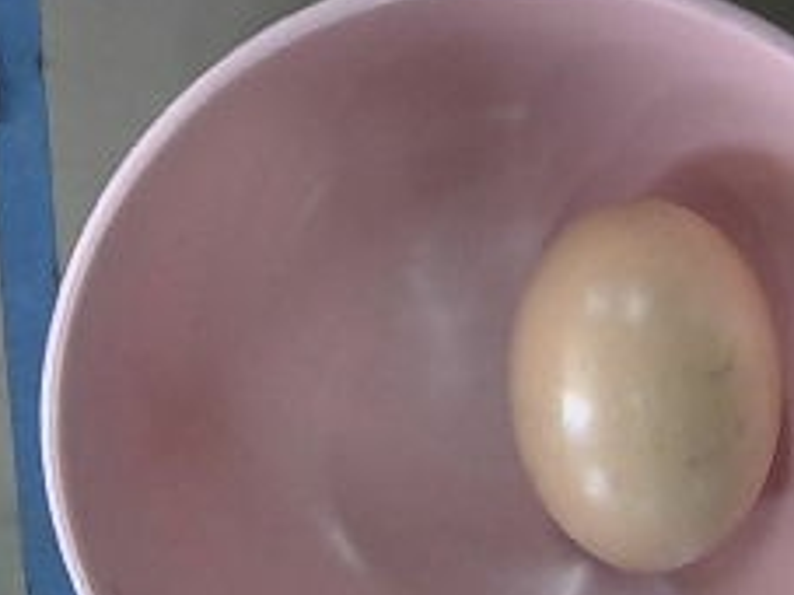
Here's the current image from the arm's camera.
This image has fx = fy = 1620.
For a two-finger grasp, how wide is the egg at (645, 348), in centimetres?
Approximately 4.1 cm.
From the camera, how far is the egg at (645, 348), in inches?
Depth: 9.6 in.
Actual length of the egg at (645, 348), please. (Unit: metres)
0.058 m or so.
